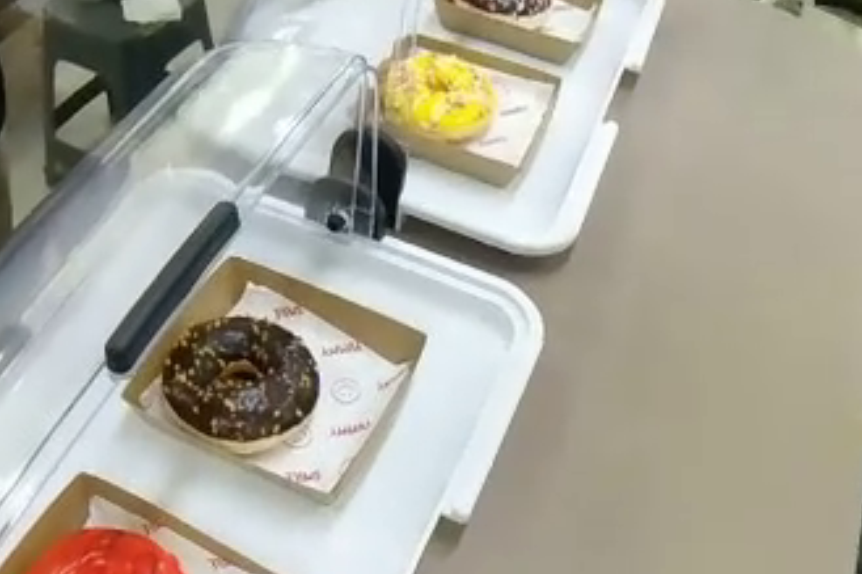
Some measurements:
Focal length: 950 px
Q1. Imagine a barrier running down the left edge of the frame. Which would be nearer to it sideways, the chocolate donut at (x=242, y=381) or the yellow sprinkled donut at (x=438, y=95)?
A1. the chocolate donut

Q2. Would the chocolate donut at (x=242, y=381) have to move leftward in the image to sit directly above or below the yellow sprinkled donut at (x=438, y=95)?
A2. no

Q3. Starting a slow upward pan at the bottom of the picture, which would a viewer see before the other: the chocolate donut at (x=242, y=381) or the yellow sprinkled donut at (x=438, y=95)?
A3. the chocolate donut

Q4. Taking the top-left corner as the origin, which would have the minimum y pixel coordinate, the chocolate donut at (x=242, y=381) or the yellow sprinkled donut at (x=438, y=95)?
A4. the yellow sprinkled donut

